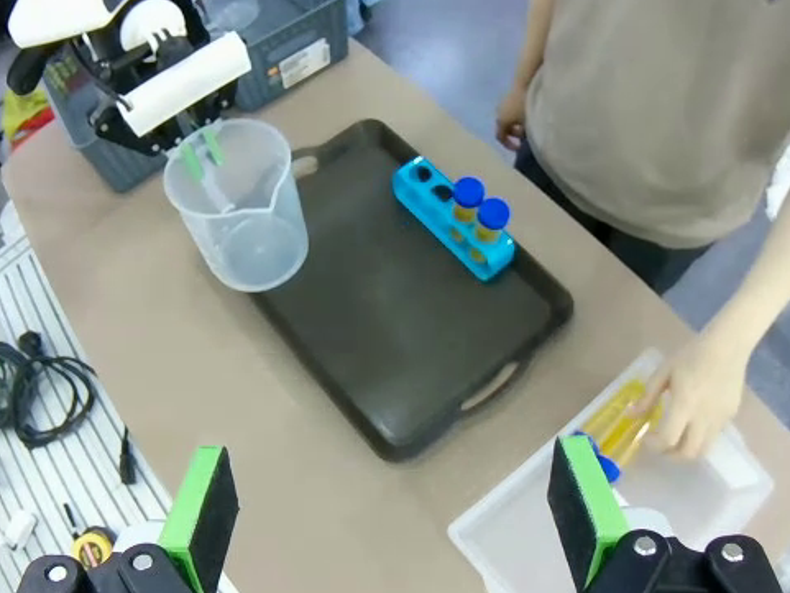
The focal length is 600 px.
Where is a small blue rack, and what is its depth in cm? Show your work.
Location: (421, 184)
Endpoints: (400, 167), (505, 267)
Size in pixels = sqrt((505 - 400)^2 + (267 - 167)^2) = 145 px
True size: about 17.5 cm
Depth = focal length * true size / size in pixels = 600 * 17.5 / 145 = 72.4 cm
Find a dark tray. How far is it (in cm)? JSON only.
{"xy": [403, 335], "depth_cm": 68.7}
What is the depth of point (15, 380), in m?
0.81
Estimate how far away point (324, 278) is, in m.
0.73
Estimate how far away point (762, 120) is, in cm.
52.1
